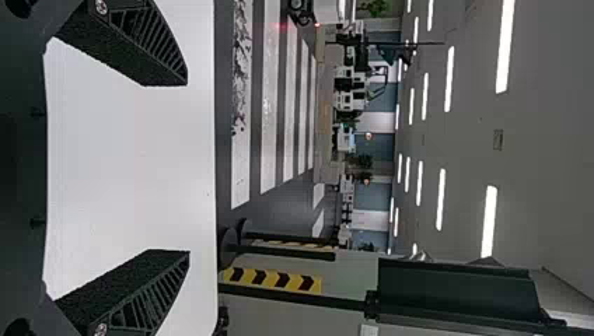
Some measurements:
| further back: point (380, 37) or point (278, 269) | point (380, 37) |
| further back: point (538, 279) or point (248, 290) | point (538, 279) |
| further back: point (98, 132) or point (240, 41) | point (240, 41) |
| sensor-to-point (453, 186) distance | 5.43 metres |
